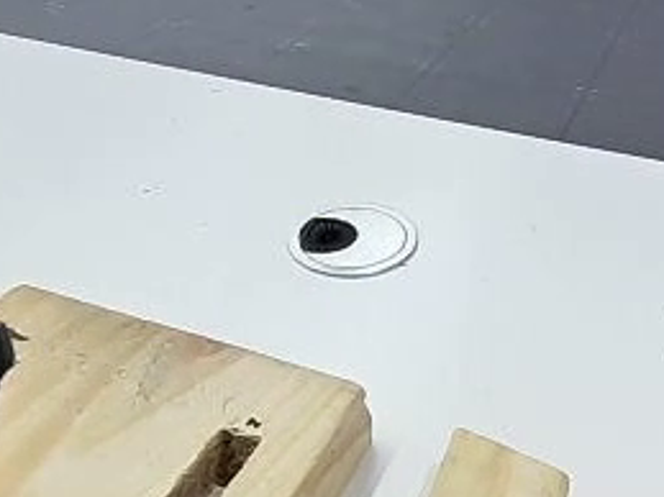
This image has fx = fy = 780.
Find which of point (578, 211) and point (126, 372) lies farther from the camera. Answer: Point (578, 211)
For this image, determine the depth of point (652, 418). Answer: 25.4 cm
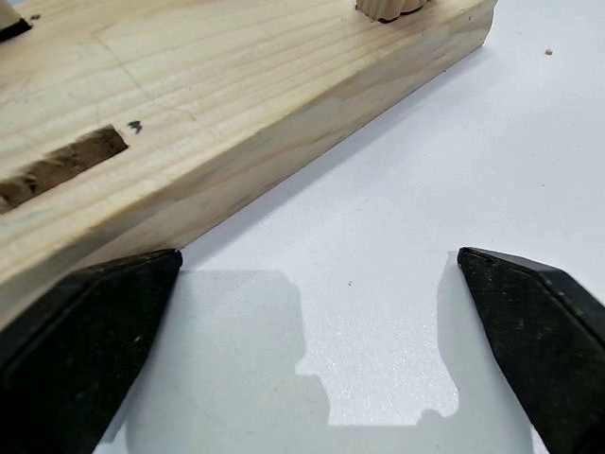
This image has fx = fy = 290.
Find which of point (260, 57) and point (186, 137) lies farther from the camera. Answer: Point (260, 57)
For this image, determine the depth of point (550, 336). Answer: 6.1 cm
